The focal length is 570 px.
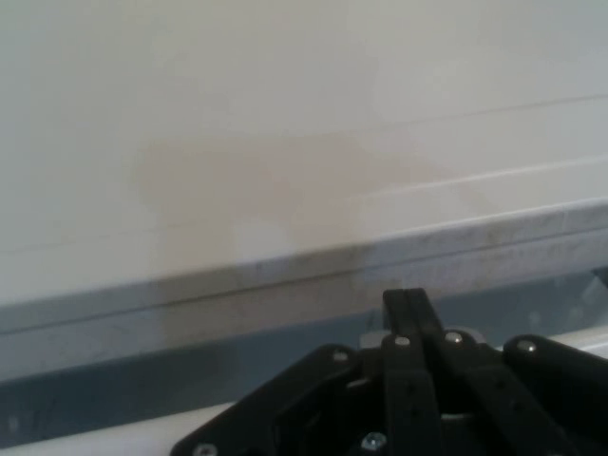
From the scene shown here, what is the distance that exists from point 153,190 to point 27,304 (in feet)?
0.18

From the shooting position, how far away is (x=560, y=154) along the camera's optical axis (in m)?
0.22

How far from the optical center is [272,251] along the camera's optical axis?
0.19 meters

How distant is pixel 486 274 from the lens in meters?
0.22

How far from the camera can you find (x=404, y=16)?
27.8 centimetres

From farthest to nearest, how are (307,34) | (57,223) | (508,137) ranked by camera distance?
(307,34) > (508,137) > (57,223)

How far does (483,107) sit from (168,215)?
13.5cm

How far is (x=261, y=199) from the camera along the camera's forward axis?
20.5 cm

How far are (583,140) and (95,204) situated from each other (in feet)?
0.61

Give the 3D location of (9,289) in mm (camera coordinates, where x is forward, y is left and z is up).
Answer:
(186, 95, -20)

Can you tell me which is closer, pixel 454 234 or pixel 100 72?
pixel 454 234

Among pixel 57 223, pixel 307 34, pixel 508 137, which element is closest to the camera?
pixel 57 223

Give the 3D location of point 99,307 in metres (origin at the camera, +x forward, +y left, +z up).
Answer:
(0.187, 0.066, -0.026)

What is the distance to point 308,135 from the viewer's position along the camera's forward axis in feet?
0.74

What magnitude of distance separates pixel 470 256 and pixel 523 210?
0.98 inches

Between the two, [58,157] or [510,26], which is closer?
[58,157]

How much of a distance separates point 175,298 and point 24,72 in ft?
0.42

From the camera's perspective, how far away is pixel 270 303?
0.20 meters

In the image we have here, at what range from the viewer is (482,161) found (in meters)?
0.22

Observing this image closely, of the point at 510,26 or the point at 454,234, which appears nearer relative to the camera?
the point at 454,234

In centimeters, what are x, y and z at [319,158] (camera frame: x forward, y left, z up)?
(21.9, -0.6, 2.6)

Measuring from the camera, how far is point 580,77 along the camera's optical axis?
9.91 inches

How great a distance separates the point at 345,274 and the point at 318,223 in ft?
0.07
